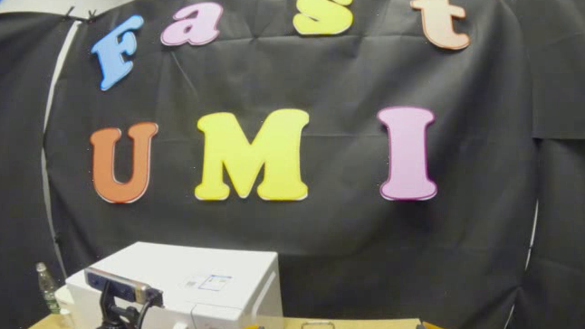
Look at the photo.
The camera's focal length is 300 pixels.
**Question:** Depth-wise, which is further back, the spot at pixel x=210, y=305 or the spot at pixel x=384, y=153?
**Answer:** The spot at pixel x=384, y=153.

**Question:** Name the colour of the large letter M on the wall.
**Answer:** Yellow

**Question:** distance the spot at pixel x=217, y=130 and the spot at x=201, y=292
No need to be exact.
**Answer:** 61 centimeters.

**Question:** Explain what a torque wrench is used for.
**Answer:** It tightens a bolt or nut to a chosen amount of torque.

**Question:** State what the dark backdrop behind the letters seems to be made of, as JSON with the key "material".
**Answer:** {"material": "fabric"}

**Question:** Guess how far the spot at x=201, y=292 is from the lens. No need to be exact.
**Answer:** 45 centimeters.

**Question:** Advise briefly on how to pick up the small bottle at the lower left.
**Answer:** Grip gently, keep upright

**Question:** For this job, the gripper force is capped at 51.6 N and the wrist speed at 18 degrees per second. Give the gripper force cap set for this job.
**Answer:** 51.6 N

